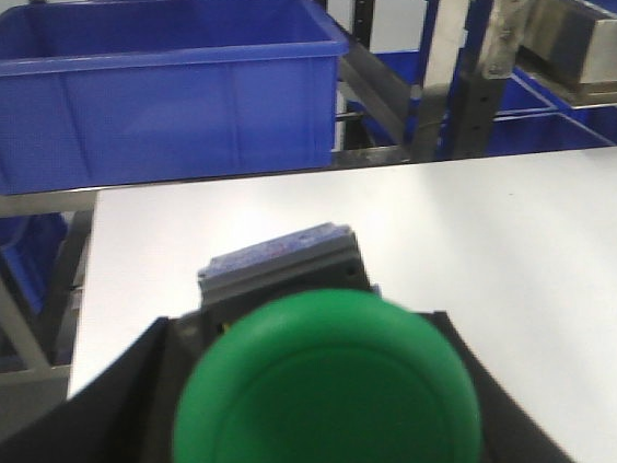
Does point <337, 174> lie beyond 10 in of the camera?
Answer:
Yes.
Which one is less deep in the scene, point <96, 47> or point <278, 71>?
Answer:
point <278, 71>
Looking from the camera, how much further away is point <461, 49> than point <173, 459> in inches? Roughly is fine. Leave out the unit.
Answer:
27
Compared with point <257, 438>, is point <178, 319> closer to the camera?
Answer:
No.
